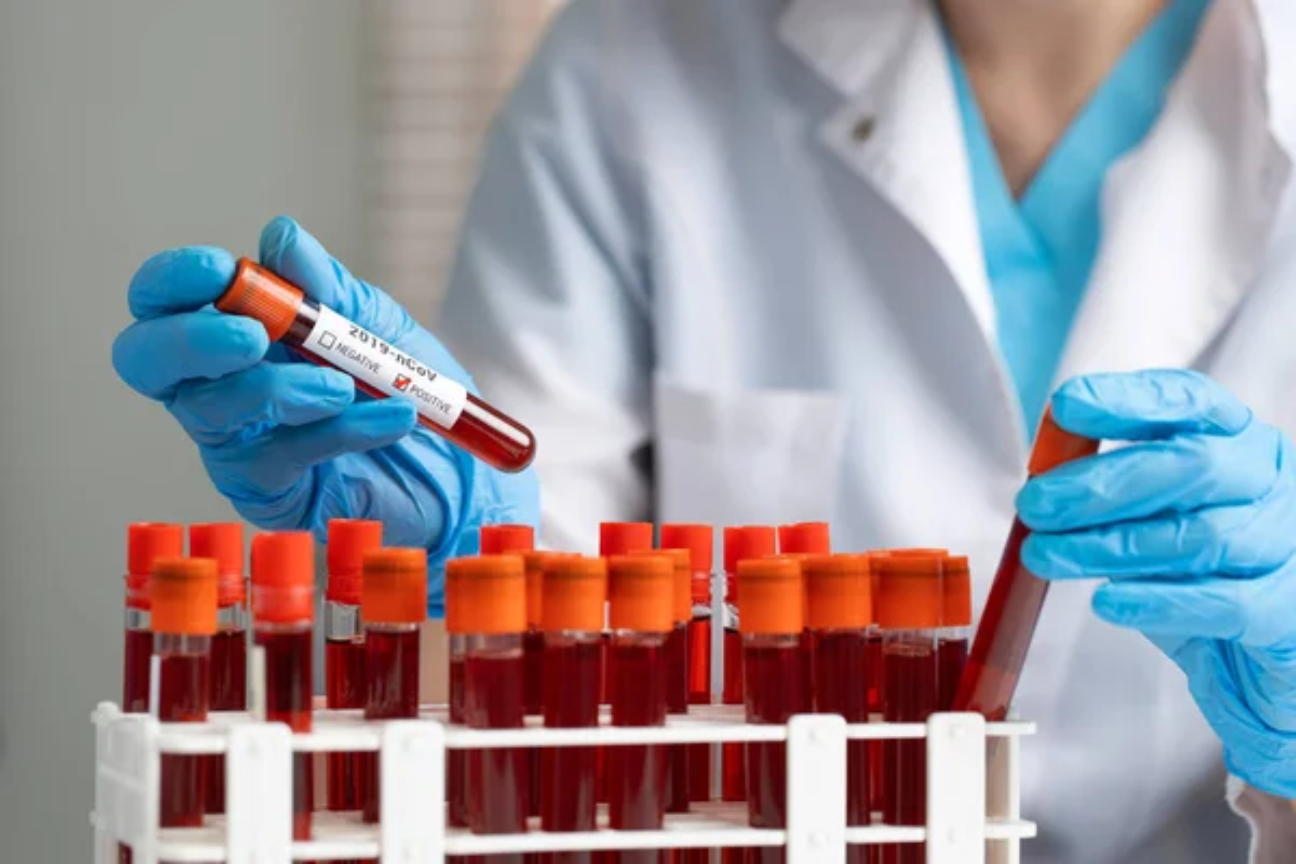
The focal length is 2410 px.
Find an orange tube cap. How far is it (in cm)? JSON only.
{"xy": [284, 577], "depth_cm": 62.8}
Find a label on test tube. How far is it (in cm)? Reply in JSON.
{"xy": [385, 368], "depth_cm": 72.4}
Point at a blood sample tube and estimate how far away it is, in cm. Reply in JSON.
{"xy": [376, 366], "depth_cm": 72.2}
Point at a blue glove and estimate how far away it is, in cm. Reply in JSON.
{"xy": [307, 407], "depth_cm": 74.5}
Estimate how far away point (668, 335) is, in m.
1.005
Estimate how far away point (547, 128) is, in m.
1.019
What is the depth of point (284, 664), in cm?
62.7
